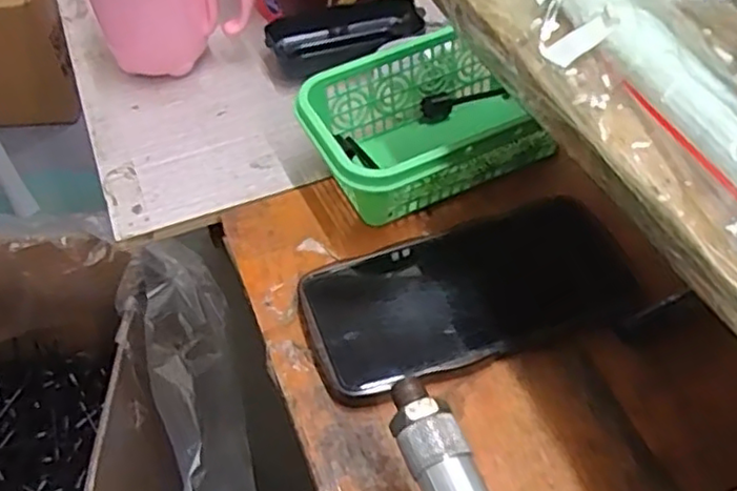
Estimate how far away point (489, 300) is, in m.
0.36
